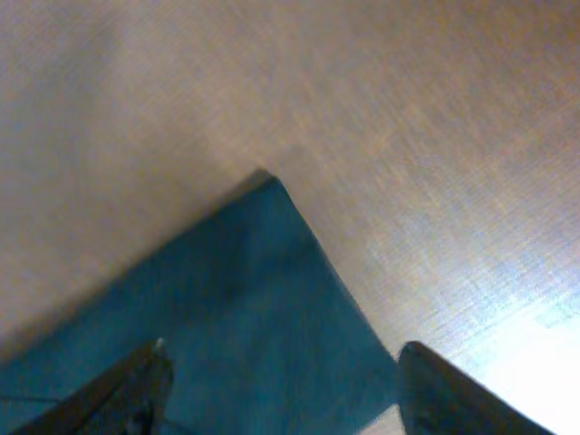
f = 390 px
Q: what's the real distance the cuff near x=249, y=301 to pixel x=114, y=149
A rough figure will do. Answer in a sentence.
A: Pixel x=114, y=149 lies at a distance from the cuff near x=249, y=301 of about 105 mm.
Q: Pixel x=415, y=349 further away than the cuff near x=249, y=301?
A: no
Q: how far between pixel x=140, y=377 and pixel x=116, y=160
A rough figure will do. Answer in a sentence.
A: Measured in 3D, the distance from pixel x=140, y=377 to pixel x=116, y=160 is 150 mm.
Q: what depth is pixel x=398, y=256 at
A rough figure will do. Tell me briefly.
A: The z-distance from the camera to pixel x=398, y=256 is 181 mm.
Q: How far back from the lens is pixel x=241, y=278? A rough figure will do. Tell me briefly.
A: The depth of pixel x=241, y=278 is 190 mm.
